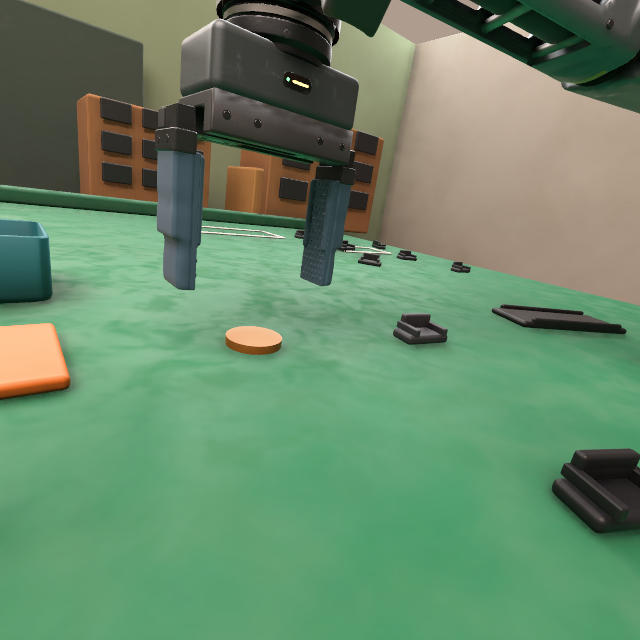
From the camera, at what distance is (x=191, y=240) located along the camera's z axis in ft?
0.688

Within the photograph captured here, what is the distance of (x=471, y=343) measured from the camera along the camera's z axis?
0.348m

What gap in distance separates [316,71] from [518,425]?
23.0 centimetres

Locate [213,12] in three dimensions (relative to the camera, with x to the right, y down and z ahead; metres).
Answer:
(-0.386, -1.115, 1.367)

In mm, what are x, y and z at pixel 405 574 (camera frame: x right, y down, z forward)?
(26, 78, 115)

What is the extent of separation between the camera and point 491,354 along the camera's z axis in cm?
32.6

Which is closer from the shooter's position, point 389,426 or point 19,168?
point 389,426

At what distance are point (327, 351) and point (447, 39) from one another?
2.171m

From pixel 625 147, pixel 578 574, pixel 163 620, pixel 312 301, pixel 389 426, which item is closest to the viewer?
pixel 163 620

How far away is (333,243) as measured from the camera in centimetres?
27.3

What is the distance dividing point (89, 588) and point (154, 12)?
1.677 m

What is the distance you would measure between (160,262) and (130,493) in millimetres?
404

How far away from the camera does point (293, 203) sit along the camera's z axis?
53.34 inches

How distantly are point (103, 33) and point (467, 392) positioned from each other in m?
1.468

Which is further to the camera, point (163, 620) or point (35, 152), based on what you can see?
point (35, 152)

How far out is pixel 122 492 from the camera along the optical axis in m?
0.129

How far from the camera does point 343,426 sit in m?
0.187

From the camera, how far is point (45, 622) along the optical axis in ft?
0.293

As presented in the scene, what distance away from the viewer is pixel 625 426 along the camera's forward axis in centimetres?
23.2

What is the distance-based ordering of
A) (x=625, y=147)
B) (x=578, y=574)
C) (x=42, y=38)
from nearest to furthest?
(x=578, y=574), (x=42, y=38), (x=625, y=147)

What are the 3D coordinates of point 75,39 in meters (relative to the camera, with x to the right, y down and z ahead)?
(-0.711, -0.815, 1.095)

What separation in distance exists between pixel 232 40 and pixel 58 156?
1291 millimetres

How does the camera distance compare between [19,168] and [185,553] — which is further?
[19,168]
